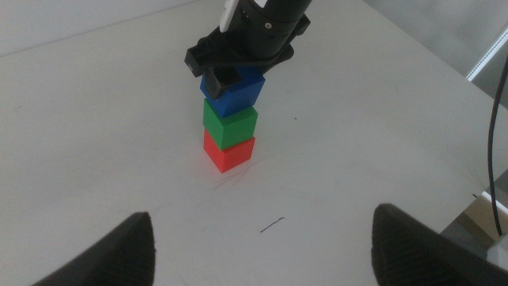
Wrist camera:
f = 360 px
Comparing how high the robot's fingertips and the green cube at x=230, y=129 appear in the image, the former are lower.
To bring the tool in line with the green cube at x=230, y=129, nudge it left.
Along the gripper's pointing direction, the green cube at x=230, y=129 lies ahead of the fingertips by 31.9 cm.
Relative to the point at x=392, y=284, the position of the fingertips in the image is higher.
